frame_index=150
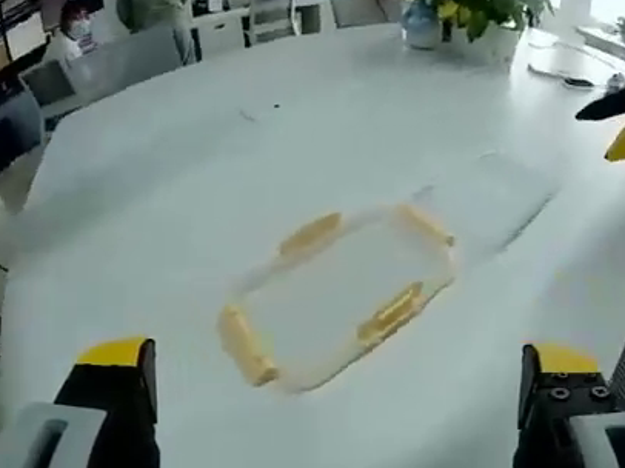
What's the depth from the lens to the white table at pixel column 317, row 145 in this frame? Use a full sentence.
The white table at pixel column 317, row 145 sits 43.4 centimetres from the camera.
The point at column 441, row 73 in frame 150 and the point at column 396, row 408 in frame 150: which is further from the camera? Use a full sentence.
Out of the point at column 441, row 73 in frame 150 and the point at column 396, row 408 in frame 150, the one further from the camera is the point at column 441, row 73 in frame 150.
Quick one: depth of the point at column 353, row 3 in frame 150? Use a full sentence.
The point at column 353, row 3 in frame 150 is at a depth of 146.4 centimetres.
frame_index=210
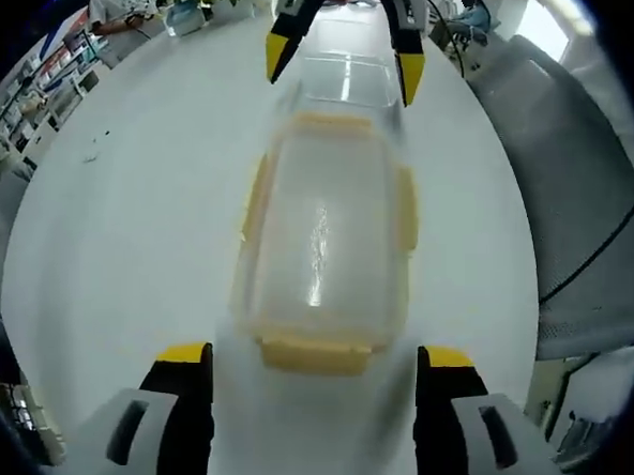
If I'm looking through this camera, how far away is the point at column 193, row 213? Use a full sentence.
The estimated depth of the point at column 193, row 213 from the camera is 16.8 centimetres.
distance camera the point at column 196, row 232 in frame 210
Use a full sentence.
In camera coordinates, the point at column 196, row 232 in frame 210 has a depth of 16.1 centimetres.
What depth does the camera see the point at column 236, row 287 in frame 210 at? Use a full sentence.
The point at column 236, row 287 in frame 210 has a depth from the camera of 14.7 centimetres.
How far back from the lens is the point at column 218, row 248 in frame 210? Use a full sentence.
The camera sees the point at column 218, row 248 in frame 210 at a depth of 15.7 centimetres.
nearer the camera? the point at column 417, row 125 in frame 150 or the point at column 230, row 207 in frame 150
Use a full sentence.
Between the point at column 417, row 125 in frame 150 and the point at column 230, row 207 in frame 150, the one more in the foreground is the point at column 230, row 207 in frame 150.
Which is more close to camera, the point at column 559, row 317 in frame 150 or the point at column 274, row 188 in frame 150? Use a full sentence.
Comparing the point at column 559, row 317 in frame 150 and the point at column 274, row 188 in frame 150, the smaller distance from the camera belongs to the point at column 559, row 317 in frame 150.
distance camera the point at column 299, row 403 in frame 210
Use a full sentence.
Along the camera's viewing axis, the point at column 299, row 403 in frame 210 is 11.9 centimetres out.
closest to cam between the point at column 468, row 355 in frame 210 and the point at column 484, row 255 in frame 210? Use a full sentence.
For the point at column 468, row 355 in frame 210 versus the point at column 484, row 255 in frame 210, closer to the camera is the point at column 468, row 355 in frame 210.
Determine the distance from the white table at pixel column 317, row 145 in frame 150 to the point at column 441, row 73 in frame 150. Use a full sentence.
The estimated distance from the point at column 441, row 73 in frame 150 to the white table at pixel column 317, row 145 in frame 150 is 42.9 centimetres.
